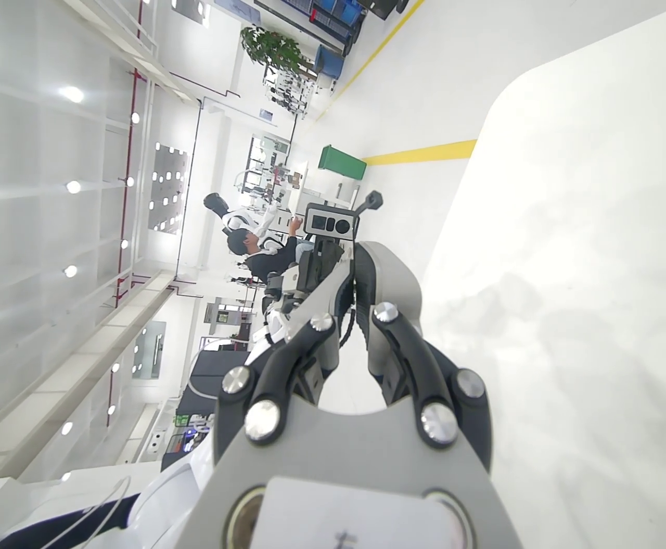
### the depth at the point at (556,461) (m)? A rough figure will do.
It's about 0.22 m away.

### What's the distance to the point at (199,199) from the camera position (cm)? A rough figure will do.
654 cm.

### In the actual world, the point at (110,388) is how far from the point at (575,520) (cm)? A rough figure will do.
Estimated: 838 cm.

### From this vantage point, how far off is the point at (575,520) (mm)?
About 196 mm from the camera.

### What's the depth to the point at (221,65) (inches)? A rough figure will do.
Estimated at 228 in.

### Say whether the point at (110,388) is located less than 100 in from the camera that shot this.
no

